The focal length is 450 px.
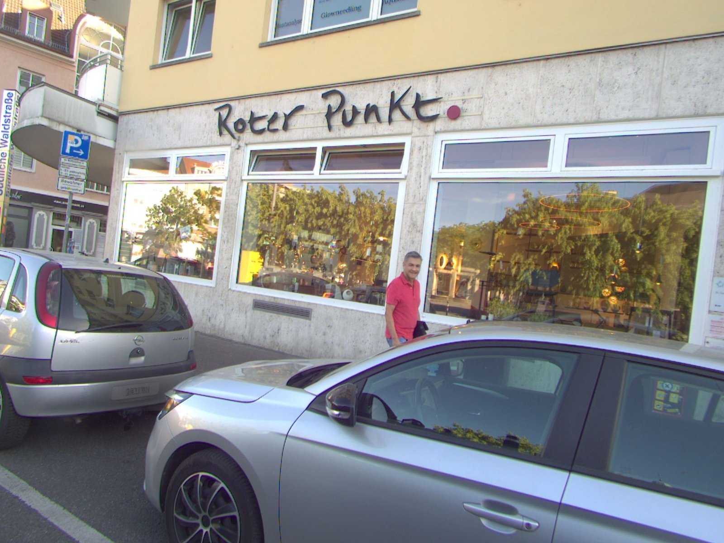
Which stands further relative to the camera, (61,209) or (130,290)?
(61,209)

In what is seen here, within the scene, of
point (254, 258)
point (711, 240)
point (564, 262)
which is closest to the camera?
point (711, 240)

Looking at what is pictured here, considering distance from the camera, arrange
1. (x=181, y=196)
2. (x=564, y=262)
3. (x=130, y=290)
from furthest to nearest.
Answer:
(x=564, y=262), (x=181, y=196), (x=130, y=290)

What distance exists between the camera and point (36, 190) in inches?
905

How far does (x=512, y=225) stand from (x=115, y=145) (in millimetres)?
11701

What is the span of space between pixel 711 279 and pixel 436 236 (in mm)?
3212

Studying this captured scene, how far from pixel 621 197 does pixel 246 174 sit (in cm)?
601

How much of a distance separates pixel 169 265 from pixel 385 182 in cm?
690

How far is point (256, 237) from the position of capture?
852 cm

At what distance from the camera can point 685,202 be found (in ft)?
26.1

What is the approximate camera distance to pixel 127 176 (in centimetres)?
977

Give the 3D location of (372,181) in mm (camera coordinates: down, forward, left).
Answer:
(-1334, 6951, -151)

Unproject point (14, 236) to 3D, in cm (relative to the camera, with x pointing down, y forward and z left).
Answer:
(-177, 2263, 1841)

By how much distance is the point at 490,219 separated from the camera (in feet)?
37.5

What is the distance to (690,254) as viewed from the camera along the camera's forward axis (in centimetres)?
694

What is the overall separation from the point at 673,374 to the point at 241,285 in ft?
24.1

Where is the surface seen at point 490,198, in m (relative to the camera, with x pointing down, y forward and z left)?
(-1.75, 11.51, -3.21)

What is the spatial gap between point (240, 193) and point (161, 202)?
3.79 meters

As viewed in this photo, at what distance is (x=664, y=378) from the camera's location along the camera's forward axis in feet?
5.18

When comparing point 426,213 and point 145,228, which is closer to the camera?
point 426,213

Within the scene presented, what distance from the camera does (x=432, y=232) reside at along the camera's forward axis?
6.47m

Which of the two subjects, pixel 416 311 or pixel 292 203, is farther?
pixel 292 203

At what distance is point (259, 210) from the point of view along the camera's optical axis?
858cm
